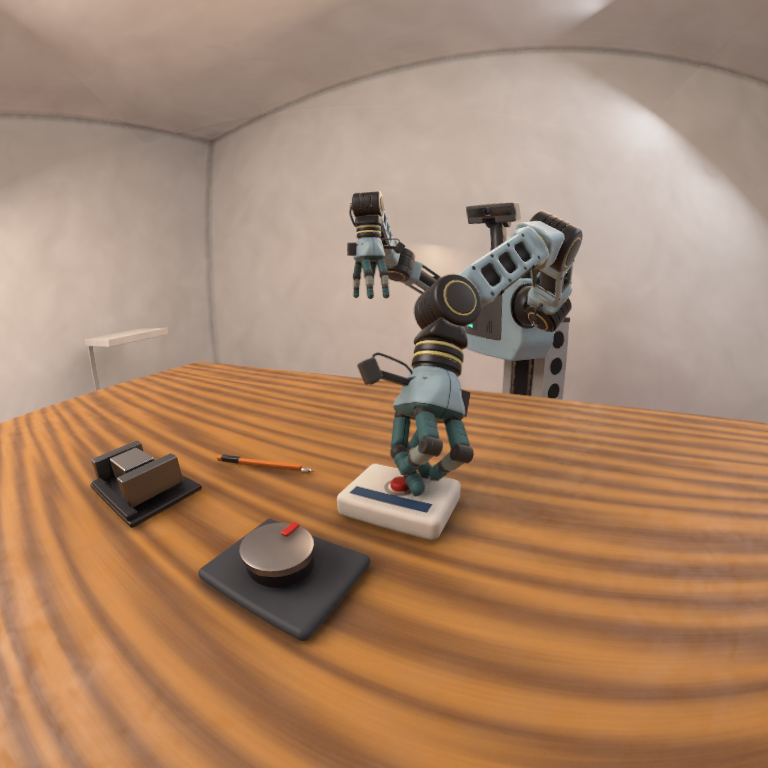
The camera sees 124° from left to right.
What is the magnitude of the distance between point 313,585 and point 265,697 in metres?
0.108

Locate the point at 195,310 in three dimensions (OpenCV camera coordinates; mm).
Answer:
(-1517, -592, 2543)

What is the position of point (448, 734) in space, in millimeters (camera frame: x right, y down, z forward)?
(39, 214, 139)

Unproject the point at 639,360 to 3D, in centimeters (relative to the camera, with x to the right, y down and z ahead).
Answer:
(126.5, -11.6, 144.2)

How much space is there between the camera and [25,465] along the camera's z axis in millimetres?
415

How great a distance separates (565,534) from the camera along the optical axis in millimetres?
321

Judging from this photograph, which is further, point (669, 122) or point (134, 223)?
point (134, 223)

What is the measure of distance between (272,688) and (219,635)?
67 mm

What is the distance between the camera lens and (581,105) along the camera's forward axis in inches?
47.52

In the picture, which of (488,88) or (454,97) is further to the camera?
(454,97)

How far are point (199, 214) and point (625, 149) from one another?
2.955 m

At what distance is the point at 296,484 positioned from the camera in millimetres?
448

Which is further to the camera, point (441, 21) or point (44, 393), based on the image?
point (44, 393)

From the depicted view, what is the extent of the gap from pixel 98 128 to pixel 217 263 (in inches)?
59.05

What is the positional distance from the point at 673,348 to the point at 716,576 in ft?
5.331

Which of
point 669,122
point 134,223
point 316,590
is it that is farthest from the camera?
point 134,223

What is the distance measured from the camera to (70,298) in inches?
62.39

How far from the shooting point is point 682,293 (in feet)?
4.118

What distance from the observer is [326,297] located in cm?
215.7

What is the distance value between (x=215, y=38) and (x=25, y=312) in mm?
1856

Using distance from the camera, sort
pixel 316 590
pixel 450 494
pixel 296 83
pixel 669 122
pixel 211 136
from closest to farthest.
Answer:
pixel 316 590
pixel 450 494
pixel 669 122
pixel 296 83
pixel 211 136

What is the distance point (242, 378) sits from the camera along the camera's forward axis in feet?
3.340

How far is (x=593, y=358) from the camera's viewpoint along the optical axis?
155.4 centimetres
